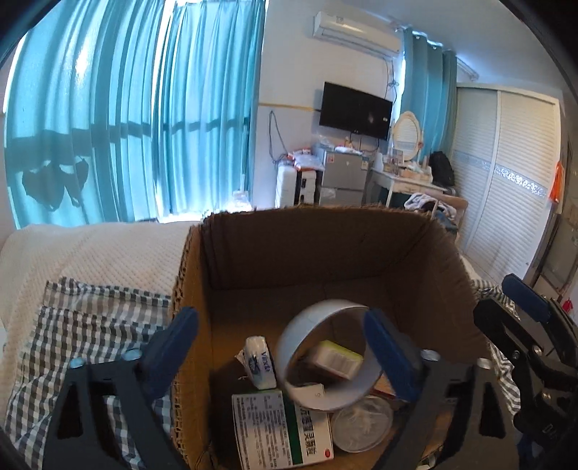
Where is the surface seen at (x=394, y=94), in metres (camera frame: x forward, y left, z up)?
(1.602, -1.130, 1.532)

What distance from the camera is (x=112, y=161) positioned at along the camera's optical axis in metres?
0.98

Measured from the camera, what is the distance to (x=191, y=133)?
1708 mm

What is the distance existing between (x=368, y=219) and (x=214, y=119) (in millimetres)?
1972

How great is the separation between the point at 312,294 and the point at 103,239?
437 millimetres

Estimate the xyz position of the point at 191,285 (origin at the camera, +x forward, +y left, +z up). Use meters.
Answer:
(0.156, 0.067, -0.028)

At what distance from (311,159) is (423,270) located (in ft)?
5.23

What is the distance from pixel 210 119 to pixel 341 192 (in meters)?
1.31

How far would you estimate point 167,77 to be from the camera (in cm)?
133.1

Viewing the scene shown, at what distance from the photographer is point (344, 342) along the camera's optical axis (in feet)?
0.83

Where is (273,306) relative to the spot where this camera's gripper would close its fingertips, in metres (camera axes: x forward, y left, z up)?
(0.150, 0.010, -0.041)

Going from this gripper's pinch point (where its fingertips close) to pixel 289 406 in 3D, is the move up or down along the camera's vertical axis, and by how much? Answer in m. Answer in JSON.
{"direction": "down", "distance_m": 0.088}

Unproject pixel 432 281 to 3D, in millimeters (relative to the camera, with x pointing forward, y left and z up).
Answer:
(214, -176, -39)

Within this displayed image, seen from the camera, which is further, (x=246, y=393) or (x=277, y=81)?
(x=277, y=81)

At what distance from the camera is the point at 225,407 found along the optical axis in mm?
190

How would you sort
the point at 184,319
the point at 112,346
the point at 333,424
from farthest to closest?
the point at 112,346, the point at 333,424, the point at 184,319

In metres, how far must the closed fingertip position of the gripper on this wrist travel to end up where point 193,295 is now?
0.08

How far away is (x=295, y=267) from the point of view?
26.0cm

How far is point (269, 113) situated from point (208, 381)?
1965 millimetres

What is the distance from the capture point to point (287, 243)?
220mm

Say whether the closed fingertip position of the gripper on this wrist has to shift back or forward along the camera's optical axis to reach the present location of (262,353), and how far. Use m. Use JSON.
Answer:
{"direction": "forward", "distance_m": 0.050}

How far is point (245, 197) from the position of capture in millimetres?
1943

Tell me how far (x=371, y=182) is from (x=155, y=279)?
207.6 cm

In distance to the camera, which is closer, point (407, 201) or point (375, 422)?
point (375, 422)

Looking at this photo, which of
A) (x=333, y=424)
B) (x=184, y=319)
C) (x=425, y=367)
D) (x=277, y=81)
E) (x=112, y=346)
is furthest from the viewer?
(x=277, y=81)

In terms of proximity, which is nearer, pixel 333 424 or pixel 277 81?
pixel 333 424

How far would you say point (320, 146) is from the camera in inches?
66.09
